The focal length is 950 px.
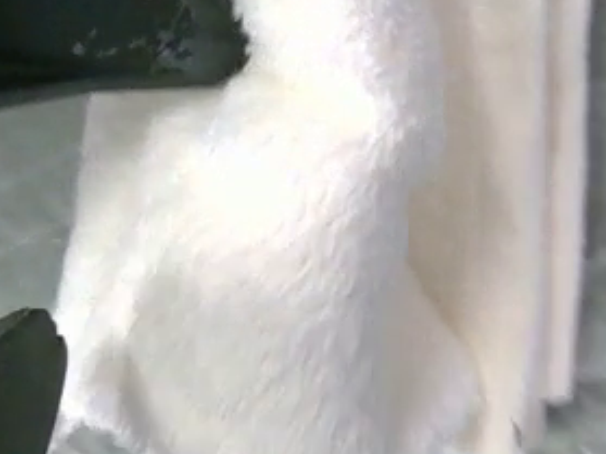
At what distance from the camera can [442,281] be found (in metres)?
0.18

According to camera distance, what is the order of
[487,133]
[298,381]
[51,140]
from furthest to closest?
[51,140] > [487,133] > [298,381]

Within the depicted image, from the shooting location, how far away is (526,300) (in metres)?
0.18

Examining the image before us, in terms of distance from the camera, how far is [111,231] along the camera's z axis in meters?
0.17

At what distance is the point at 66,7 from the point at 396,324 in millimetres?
75

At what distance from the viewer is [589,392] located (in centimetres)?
18.9

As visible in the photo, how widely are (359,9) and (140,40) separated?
3.7 centimetres

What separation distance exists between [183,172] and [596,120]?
0.260 ft

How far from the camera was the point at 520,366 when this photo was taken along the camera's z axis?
18.2cm

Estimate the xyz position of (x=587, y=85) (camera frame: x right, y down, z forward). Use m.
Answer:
(0.055, -0.027, 0.178)

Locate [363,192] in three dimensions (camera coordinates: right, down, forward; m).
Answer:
(0.010, -0.006, 0.150)

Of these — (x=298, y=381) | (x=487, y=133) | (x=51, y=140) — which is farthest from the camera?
(x=51, y=140)

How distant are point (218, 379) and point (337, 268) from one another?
26mm

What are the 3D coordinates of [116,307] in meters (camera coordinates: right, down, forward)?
(-0.032, 0.014, 0.164)

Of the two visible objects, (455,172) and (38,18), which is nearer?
(38,18)

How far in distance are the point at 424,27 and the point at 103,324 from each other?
7.5cm

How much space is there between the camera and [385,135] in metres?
0.15

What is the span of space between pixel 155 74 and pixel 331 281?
0.156 feet

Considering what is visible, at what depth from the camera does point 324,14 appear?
15.3cm

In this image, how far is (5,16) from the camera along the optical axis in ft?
0.50

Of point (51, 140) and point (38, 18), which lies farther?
point (51, 140)

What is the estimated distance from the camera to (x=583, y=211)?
7.17 inches

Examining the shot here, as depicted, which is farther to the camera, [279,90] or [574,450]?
[574,450]
